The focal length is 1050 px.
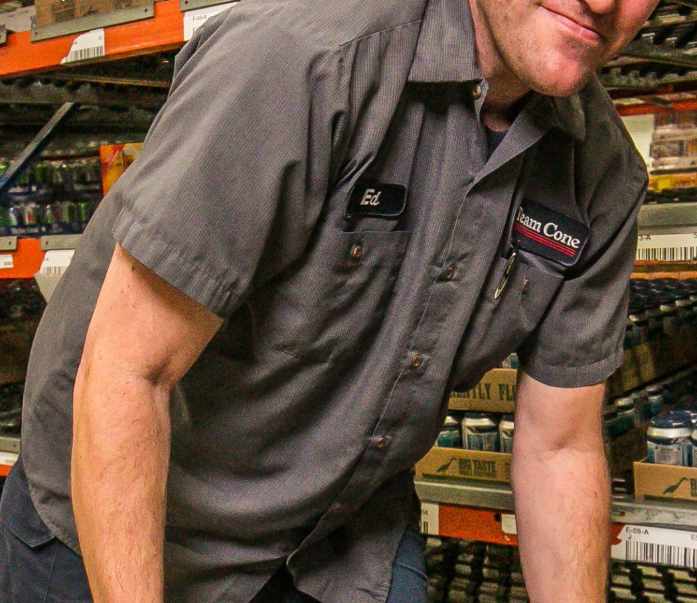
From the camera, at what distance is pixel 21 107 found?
419 centimetres

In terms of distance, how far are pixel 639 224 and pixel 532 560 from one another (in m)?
0.86

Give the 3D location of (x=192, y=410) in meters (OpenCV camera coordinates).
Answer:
(-0.21, 0.15, 1.44)

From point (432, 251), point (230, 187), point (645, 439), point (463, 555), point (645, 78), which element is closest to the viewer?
point (230, 187)

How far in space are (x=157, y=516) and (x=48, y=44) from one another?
1.87m

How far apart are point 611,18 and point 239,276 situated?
1.80 ft

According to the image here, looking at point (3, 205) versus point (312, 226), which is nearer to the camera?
point (312, 226)

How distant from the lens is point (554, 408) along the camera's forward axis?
163 centimetres

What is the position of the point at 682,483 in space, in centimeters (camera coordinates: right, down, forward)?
(66, 35, 211)

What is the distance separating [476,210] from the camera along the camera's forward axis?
4.65ft

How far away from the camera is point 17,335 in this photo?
4.02 metres

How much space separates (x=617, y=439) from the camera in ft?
7.29

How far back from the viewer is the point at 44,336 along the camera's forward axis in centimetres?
163

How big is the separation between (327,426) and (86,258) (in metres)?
0.42

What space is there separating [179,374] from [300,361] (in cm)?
20

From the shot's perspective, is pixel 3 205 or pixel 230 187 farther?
pixel 3 205

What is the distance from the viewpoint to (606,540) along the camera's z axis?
1.62m

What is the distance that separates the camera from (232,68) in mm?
1185

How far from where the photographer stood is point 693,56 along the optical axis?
147 inches

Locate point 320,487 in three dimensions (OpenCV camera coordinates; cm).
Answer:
(-4, 25, 144)

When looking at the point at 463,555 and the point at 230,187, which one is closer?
the point at 230,187

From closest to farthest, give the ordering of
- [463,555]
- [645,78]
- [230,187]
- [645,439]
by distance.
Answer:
[230,187] → [645,439] → [463,555] → [645,78]

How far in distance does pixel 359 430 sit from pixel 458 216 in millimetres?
316
